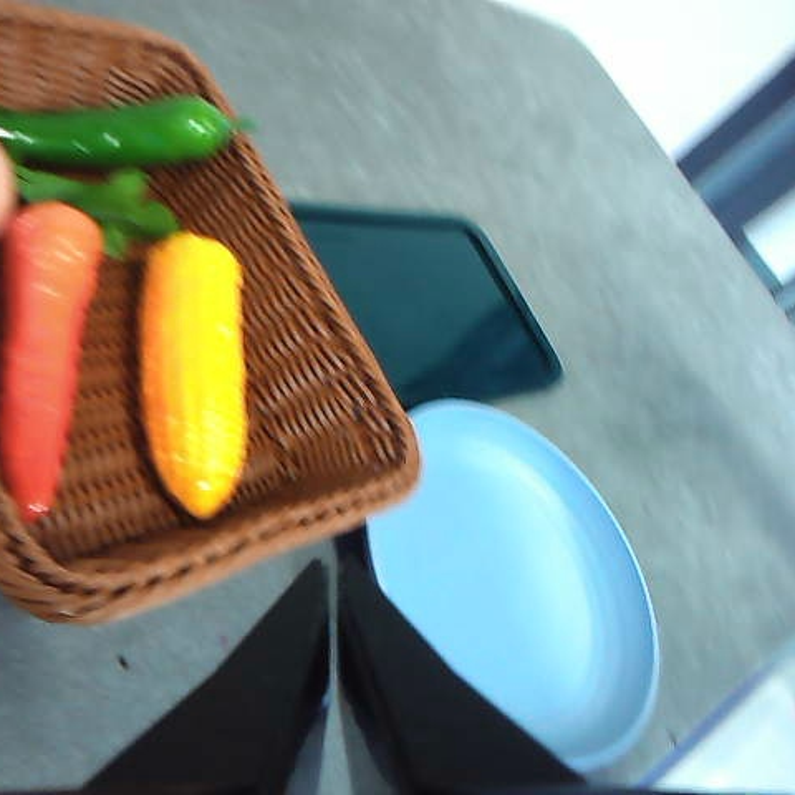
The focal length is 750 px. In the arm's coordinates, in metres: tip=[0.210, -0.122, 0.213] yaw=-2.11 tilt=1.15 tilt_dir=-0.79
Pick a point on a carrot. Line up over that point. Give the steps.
Carrot: pixel (40, 365)
Spot straight below the gripper: below the picture
Offset right in the picture ≈ -0.054 m
Offset up in the picture ≈ 0.147 m
Picture right, in the arm's axes = (cos(yaw), sin(yaw)) = (cos(-2.11), sin(-2.11)) = (-0.513, -0.858)
Picture up, in the arm's axes = (-sin(yaw), cos(yaw)) = (0.858, -0.513)
Move = offset right · picture right + offset up · picture up = -0.054 · (-0.513, -0.858) + 0.147 · (0.858, -0.513) = (0.154, -0.029) m
Target = tip + move = (0.210, -0.122) + (0.154, -0.029) = (0.364, -0.151) m
Length of the move = √(0.154² + (-0.029)²) = 0.157 m
Lined up before moving (within 0.02 m)? 0.157 ≥ 0.02, so no
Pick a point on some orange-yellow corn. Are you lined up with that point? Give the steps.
Orange-yellow corn: pixel (192, 375)
Spot straight below the gripper: below the picture
Offset right in the picture ≈ 0.003 m
Offset up in the picture ≈ 0.158 m
Picture right, in the arm's axes = (cos(yaw), sin(yaw)) = (cos(-2.11), sin(-2.11)) = (-0.513, -0.858)
Picture up, in the arm's axes = (-sin(yaw), cos(yaw)) = (0.858, -0.513)
Move = offset right · picture right + offset up · picture up = 0.003 · (-0.513, -0.858) + 0.158 · (0.858, -0.513) = (0.134, -0.084) m
Target = tip + move = (0.210, -0.122) + (0.134, -0.084) = (0.344, -0.206) m
Length of the move = √(0.134² + (-0.084)²) = 0.158 m
Lined up (within 0.02 m)? 0.158 ≥ 0.02, so no
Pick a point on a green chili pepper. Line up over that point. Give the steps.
Green chili pepper: pixel (105, 133)
Spot straight below the gripper: below the picture
Offset right in the picture ≈ -0.061 m
Offset up in the picture ≈ 0.292 m
Picture right, in the arm's axes = (cos(yaw), sin(yaw)) = (cos(-2.11), sin(-2.11)) = (-0.513, -0.858)
Picture up, in the arm's axes = (-sin(yaw), cos(yaw)) = (0.858, -0.513)
Move = offset right · picture right + offset up · picture up = -0.061 · (-0.513, -0.858) + 0.292 · (0.858, -0.513) = (0.282, -0.097) m
Target = tip + move = (0.210, -0.122) + (0.282, -0.097) = (0.492, -0.219) m
Length of the move = √(0.282² + (-0.097)²) = 0.298 m
Lined up before moving (within 0.02 m)? 0.298 ≥ 0.02, so no
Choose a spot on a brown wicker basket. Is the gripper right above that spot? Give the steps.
Brown wicker basket: pixel (305, 414)
Spot straight below the gripper: below the picture
Offset right in the picture ≈ 0.069 m
Offset up in the picture ≈ 0.181 m
Picture right, in the arm's axes = (cos(yaw), sin(yaw)) = (cos(-2.11), sin(-2.11)) = (-0.513, -0.858)
Picture up, in the arm's axes = (-sin(yaw), cos(yaw)) = (0.858, -0.513)
Move = offset right · picture right + offset up · picture up = 0.069 · (-0.513, -0.858) + 0.181 · (0.858, -0.513) = (0.120, -0.152) m
Target = tip + move = (0.210, -0.122) + (0.120, -0.152) = (0.330, -0.274) m
Length of the move = √(0.120² + (-0.152)²) = 0.194 m
Lined up (within 0.02 m)? 0.194 ≥ 0.02, so no
